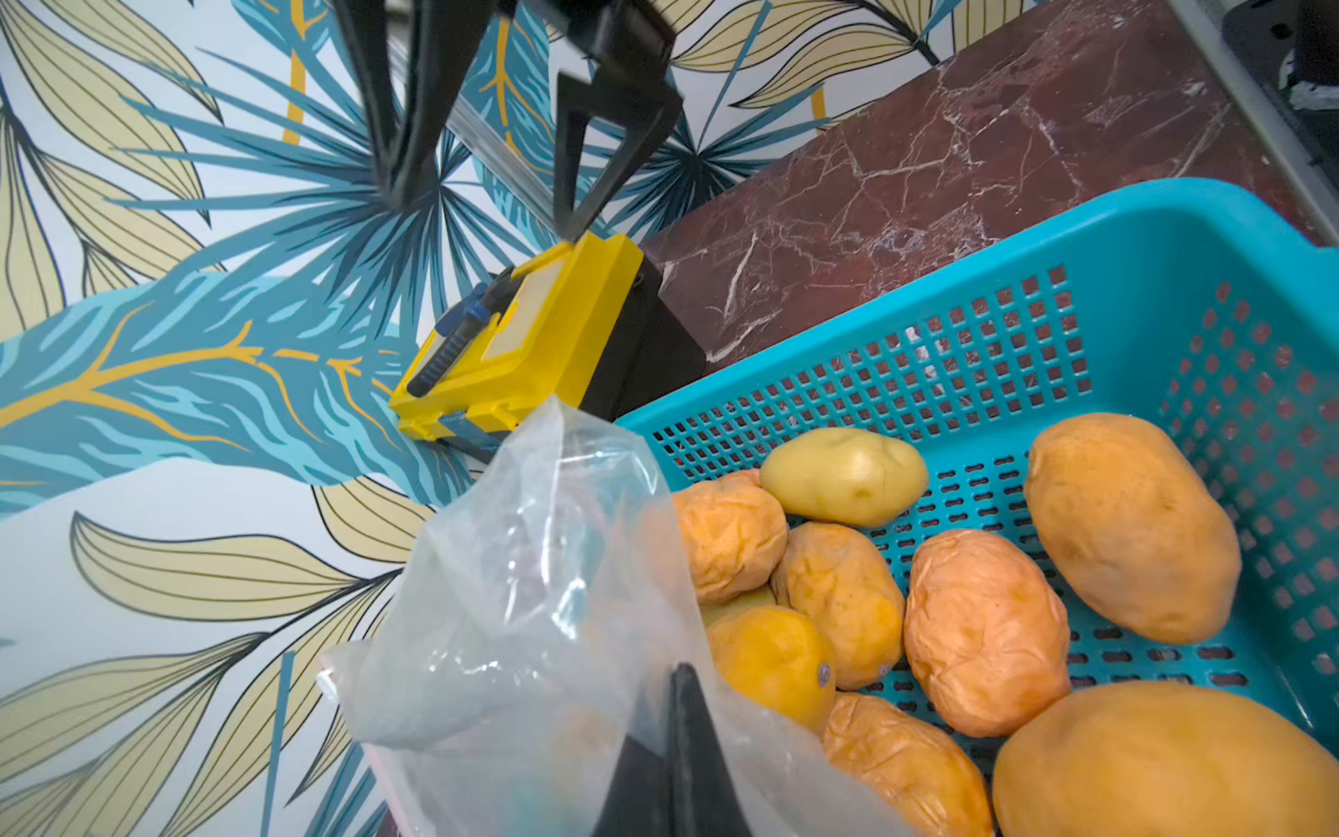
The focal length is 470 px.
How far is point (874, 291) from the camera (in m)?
0.404
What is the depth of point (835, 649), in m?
0.229
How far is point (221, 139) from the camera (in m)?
0.519
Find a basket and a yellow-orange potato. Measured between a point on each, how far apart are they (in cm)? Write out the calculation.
Basket: pixel (1160, 306), depth: about 20.4 cm
Yellow-orange potato: pixel (987, 620), depth: about 19.3 cm
Gap across the image: about 14.9 cm
Depth gap = 20.4 - 19.3 = 1.1 cm
Straight-line distance = sqrt(gap across the image^2 + depth gap^2) = sqrt(14.9^2 + 1.1^2) = 14.9 cm
